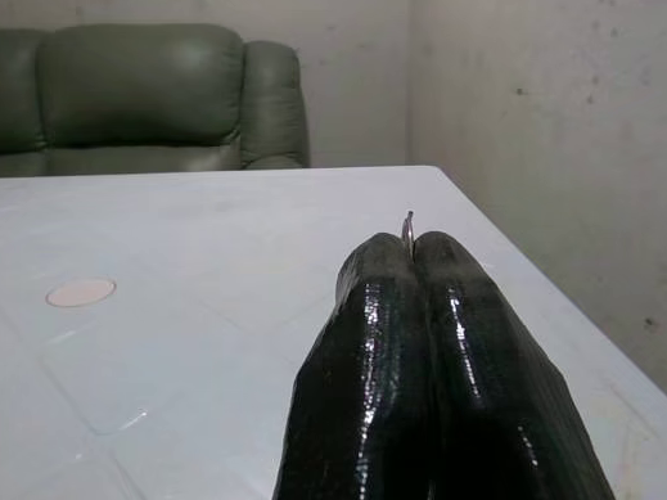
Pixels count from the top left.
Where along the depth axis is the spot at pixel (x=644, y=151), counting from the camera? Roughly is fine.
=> About 515 mm.
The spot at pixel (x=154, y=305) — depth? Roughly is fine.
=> About 432 mm.
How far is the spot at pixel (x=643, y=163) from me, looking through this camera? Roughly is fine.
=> About 518 mm.
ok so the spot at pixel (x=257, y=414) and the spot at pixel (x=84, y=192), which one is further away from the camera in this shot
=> The spot at pixel (x=84, y=192).
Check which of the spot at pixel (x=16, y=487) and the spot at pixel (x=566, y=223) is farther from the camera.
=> The spot at pixel (x=566, y=223).
